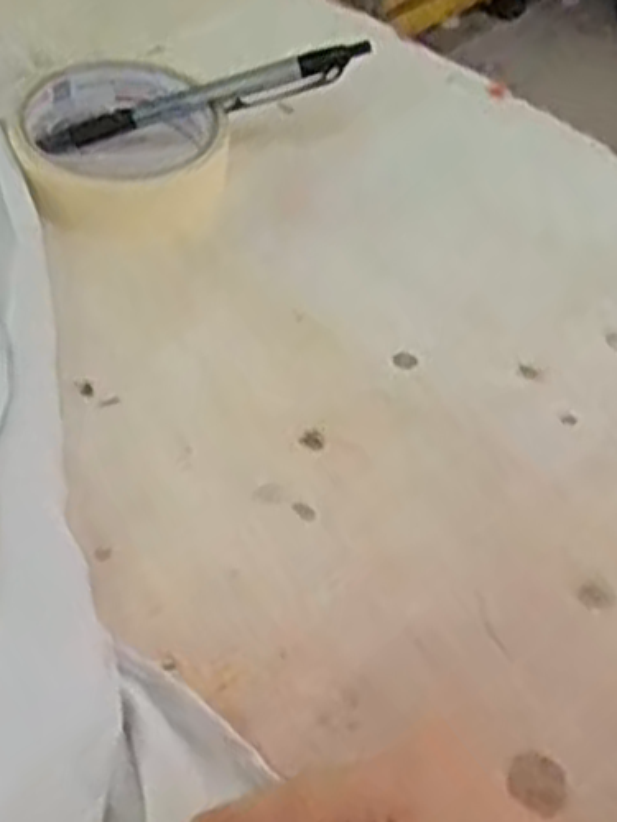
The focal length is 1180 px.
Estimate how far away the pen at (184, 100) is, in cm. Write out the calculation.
Edges: (39, 149), (372, 49)
True span parallel to the image plane ≈ 14.5 cm
Apparent span = √((372 − 39)² + (149 − 49)²) = 348 px
Depth = focal length × true span / apparent span = 1180 × 14.5 / 348 = 49.2 cm
